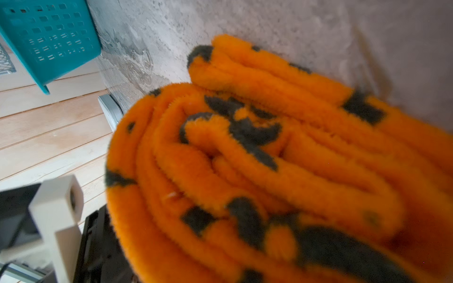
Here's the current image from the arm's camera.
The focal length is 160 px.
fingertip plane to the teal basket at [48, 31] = 178mm
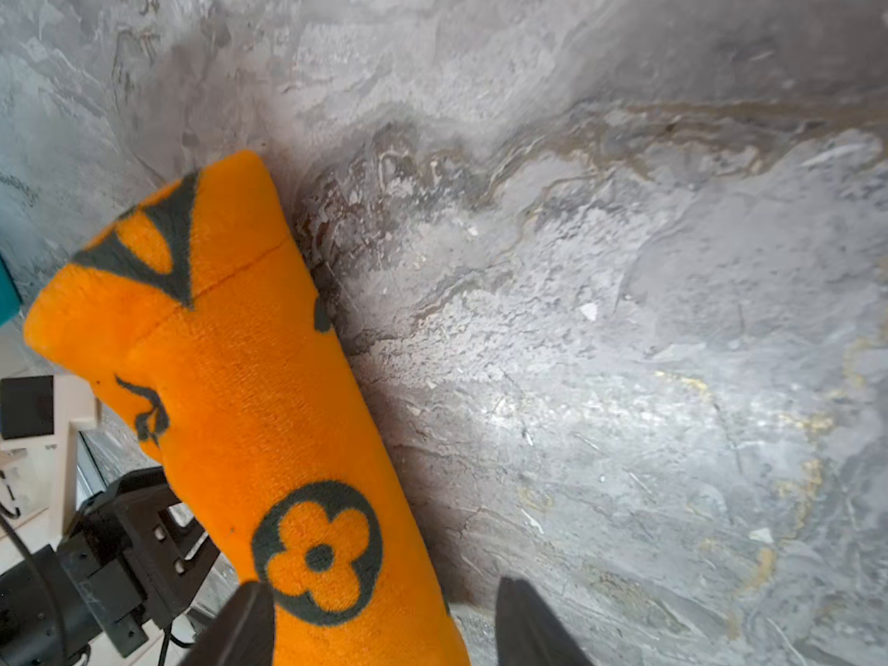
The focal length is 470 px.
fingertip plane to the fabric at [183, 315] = 88mm
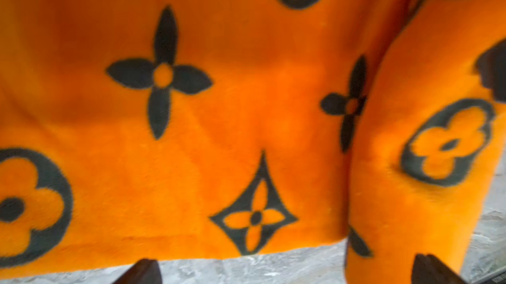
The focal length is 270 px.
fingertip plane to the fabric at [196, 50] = 76mm
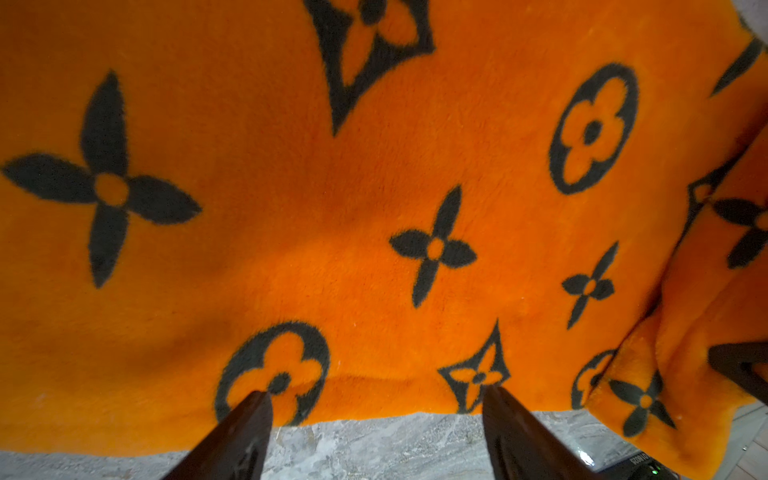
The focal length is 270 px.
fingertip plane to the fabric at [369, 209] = 50mm
